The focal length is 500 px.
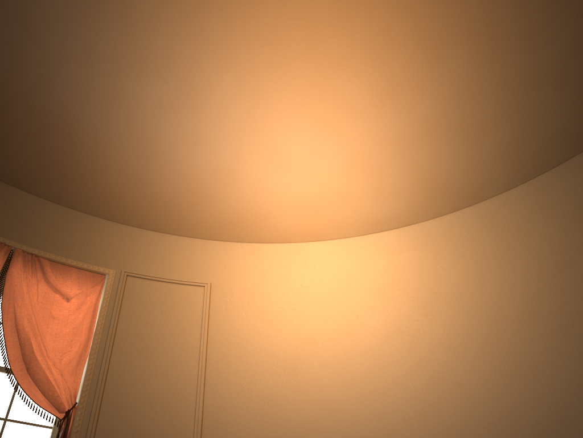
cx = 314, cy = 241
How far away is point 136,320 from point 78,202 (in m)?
1.10

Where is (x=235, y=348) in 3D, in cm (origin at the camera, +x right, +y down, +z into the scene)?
(-60, 81, 385)

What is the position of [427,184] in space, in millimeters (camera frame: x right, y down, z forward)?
(942, -484, 4228)

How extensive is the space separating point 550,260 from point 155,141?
121 inches

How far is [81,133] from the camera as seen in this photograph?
357 cm

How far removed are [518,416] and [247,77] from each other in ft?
9.36

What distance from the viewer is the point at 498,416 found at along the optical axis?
11.0 feet

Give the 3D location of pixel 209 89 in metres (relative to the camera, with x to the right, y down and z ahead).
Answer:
(-0.71, -1.03, 3.40)

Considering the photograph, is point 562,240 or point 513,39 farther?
point 562,240

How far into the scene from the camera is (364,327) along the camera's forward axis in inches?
158

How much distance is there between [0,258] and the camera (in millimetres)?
3486

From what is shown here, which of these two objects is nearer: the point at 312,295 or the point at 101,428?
the point at 101,428

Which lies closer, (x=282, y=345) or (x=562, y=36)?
(x=562, y=36)

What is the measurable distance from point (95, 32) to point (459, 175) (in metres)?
2.86

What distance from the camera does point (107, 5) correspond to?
2946mm

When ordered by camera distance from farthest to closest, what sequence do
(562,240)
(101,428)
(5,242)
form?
(562,240)
(5,242)
(101,428)

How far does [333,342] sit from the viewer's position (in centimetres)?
394

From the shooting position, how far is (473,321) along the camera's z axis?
12.5 feet

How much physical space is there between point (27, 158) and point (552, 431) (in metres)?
4.05

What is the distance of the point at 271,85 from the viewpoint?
3422 millimetres

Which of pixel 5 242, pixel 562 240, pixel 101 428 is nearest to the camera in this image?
pixel 101 428

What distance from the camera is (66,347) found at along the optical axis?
11.2ft

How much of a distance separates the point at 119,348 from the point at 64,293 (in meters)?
0.56
